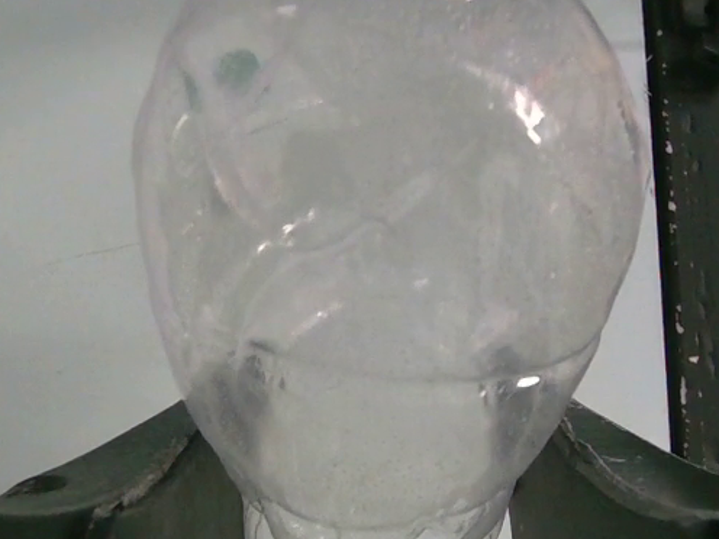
<question>Find the depth of the spot at (680, 225). Answer in a sentence.</question>
<answer>The depth is 330 millimeters.</answer>
<question>Next, the distance between the spot at (10, 147) and the spot at (663, 226). Tell me briefly.</question>
<answer>Approximately 390 millimeters.</answer>
<question>Depth to the spot at (663, 226), please. Tell me briefly.</question>
<answer>333 millimeters, roughly.</answer>
<question>If you measured straight from the spot at (87, 86) to the spot at (711, 228) with a ruler, what would you get? Tell me briefly.</question>
<answer>roughly 375 millimeters</answer>
<question>Does the spot at (561, 502) or the spot at (10, 147) sit farther from the camera? Answer in a sentence.</question>
<answer>The spot at (10, 147) is further away.</answer>
